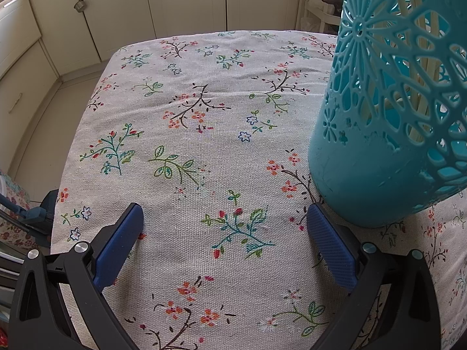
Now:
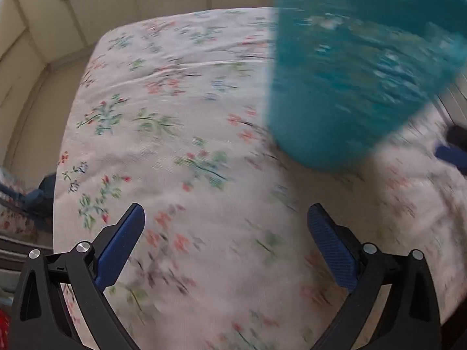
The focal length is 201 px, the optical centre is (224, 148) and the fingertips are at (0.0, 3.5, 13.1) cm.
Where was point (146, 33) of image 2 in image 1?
[165, 52]
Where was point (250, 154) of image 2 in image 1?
[290, 211]
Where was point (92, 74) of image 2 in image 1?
[102, 95]
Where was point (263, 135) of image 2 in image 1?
[304, 186]
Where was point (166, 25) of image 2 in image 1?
[188, 45]
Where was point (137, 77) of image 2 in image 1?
[154, 105]
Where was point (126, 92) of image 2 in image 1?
[140, 122]
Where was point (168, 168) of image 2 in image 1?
[192, 228]
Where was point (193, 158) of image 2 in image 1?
[224, 216]
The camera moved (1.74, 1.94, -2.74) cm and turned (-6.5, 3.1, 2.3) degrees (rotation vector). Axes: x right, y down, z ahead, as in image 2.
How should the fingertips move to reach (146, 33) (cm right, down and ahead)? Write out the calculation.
Same point in image 1: (165, 52)
Lens distortion: too large to triangulate
Estimated depth ≈ 22.2 cm
Right of the camera ≈ -10.4 cm
Down from the camera ≈ -15.4 cm
From the fingertips = (right, down, depth) - fingertips = (-10.4, -15.4, 22.2) - (0.0, 3.5, 13.1) = (-10.4, -18.9, 9.1) cm
Between the fingers? no
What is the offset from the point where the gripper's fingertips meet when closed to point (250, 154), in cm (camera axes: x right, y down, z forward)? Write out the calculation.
Same point in image 1: (290, 211)
Lens distortion: too large to triangulate
Estimated depth ≈ 14.4 cm
Right of the camera = (x - centre x) · depth / focal length = (250 - 224) · 14.4 / 201 = 1.9 cm
Down from the camera = (y - centre y) · depth / focal length = (154 - 148) · 14.4 / 201 = 0.4 cm
From the fingertips = (right, down, depth) - fingertips = (1.9, 0.4, 14.4) - (0.0, 3.5, 13.1) = (1.9, -3.1, 1.3) cm
Between the fingers? no
